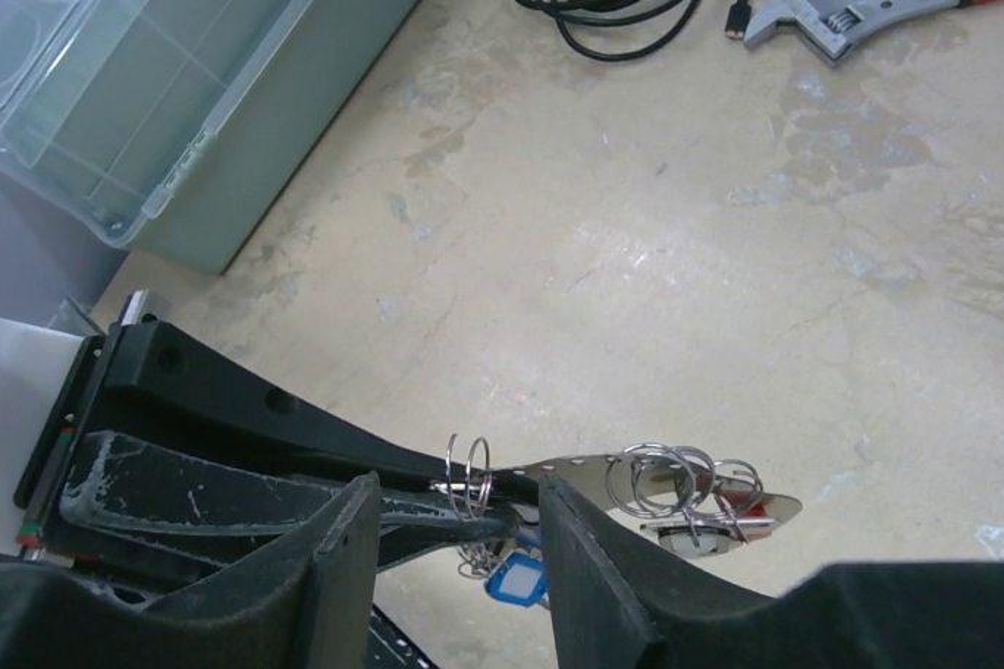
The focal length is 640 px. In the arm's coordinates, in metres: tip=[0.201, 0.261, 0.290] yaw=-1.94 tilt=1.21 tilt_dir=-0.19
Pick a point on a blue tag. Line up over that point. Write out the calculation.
Blue tag: pixel (514, 571)
Spot straight below the gripper: (655, 547)
Error right in the picture ≈ -0.019 m
Error up in the picture ≈ -0.019 m
Picture right, in the arm's axes = (cos(yaw), sin(yaw)) = (cos(-1.94), sin(-1.94)) = (-0.361, -0.933)
Picture up, in the arm's axes = (-sin(yaw), cos(yaw)) = (0.933, -0.361)
Move = error right × picture right + error up × picture up = -0.019 × (-0.361, -0.933) + (-0.019) × (0.933, -0.361) = (-0.011, 0.025) m
New position = tip + move = (0.201, 0.261) + (-0.011, 0.025) = (0.190, 0.286) m
Length of the move = √((-0.011)² + 0.025²) = 0.027 m
Lined up before the move (within 0.02 m)? 0.027 ≥ 0.02, so no
